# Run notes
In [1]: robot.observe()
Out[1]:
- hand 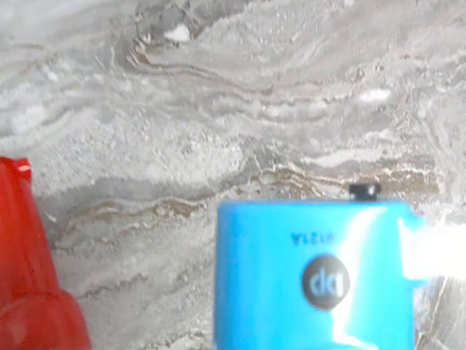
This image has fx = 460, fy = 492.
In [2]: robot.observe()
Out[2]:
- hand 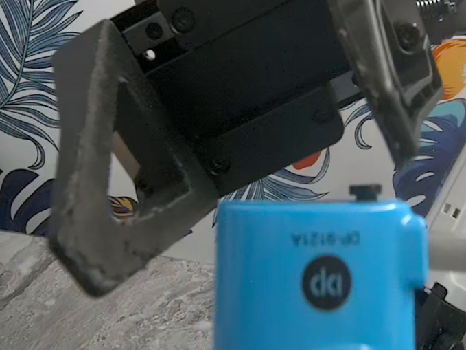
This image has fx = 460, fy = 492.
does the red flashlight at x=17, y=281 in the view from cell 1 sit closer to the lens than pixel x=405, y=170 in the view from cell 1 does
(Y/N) Y
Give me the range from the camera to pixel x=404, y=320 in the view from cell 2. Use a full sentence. Along the camera's viewing axis, pixel x=404, y=320 in the view from cell 2 is 0.071 m out.
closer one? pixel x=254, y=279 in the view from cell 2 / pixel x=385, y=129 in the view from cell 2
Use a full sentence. Pixel x=254, y=279 in the view from cell 2 and pixel x=385, y=129 in the view from cell 2 differ in depth, and the closer of them is pixel x=254, y=279 in the view from cell 2.
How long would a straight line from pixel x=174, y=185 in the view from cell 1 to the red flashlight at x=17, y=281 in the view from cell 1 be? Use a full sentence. Measured point to point, pixel x=174, y=185 in the view from cell 1 and the red flashlight at x=17, y=281 in the view from cell 1 are 0.105 m apart.
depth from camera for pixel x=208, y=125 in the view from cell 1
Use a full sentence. From the lens, pixel x=208, y=125 in the view from cell 1 is about 0.354 m away.
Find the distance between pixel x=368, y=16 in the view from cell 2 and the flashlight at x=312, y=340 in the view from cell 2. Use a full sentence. The flashlight at x=312, y=340 in the view from cell 2 lies at a distance from pixel x=368, y=16 in the view from cell 2 of about 0.075 m.
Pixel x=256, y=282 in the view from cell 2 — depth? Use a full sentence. The photo places pixel x=256, y=282 in the view from cell 2 at a depth of 0.073 m.
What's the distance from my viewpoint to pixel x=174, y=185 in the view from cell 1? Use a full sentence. The distance between the lens and pixel x=174, y=185 in the view from cell 1 is 0.330 m.
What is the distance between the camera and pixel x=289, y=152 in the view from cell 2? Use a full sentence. Pixel x=289, y=152 in the view from cell 2 lies at roughly 0.157 m from the camera.
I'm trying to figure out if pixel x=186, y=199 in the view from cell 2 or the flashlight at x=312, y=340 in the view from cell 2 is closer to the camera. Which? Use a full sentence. Between the flashlight at x=312, y=340 in the view from cell 2 and pixel x=186, y=199 in the view from cell 2, the nearer to the camera turns out to be the flashlight at x=312, y=340 in the view from cell 2.
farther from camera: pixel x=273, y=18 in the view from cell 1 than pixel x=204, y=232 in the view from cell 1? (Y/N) Y
